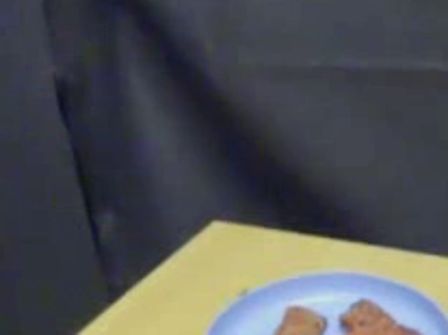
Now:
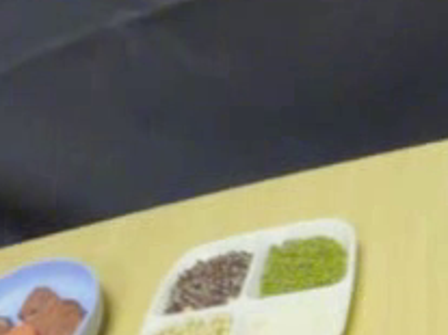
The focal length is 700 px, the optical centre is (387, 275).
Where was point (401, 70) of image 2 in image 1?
out of view
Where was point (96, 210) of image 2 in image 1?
[397, 235]
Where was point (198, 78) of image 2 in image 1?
out of view
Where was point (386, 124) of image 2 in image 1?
out of view
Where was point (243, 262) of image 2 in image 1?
out of view
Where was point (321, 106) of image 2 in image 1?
out of view
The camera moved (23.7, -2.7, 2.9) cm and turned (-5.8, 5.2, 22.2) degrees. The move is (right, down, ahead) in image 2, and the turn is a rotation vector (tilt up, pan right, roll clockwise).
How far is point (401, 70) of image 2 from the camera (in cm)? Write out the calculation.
Same point in image 1: out of view, so can't triangulate
Depth: about 69.2 cm
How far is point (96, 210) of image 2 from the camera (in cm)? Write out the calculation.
Same point in image 1: (397, 235)
Lens distortion: too large to triangulate
Depth: about 77.2 cm
